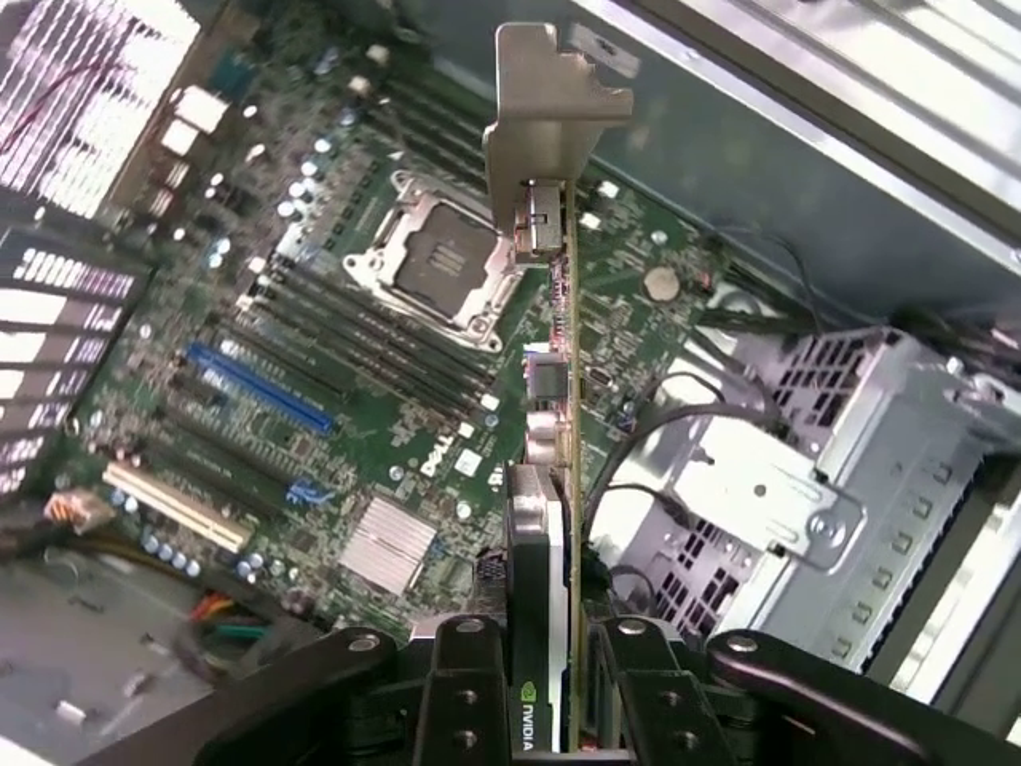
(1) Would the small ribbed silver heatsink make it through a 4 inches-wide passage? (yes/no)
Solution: Yes
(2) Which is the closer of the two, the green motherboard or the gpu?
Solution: It's the gpu.
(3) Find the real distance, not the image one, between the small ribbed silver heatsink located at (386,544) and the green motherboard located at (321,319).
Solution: 5.2 inches
